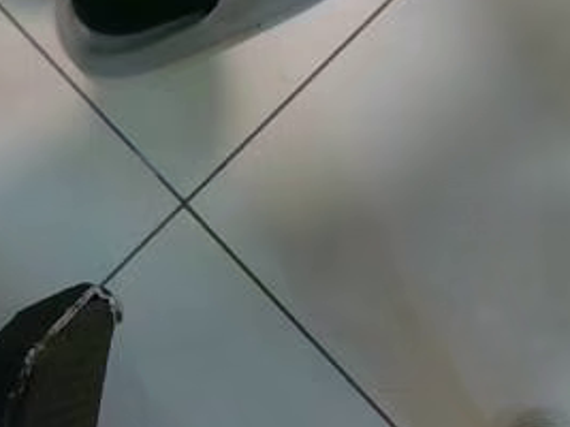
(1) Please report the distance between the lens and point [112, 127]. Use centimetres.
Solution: 66.9 cm
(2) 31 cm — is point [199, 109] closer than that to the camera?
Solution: No
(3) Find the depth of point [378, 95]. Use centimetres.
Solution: 64.7 cm
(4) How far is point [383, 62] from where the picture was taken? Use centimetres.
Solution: 64.6 cm
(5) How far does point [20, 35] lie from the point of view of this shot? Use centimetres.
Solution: 67.9 cm
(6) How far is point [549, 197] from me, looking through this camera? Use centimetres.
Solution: 63.1 cm
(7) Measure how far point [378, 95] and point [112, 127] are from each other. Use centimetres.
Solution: 20.4 cm
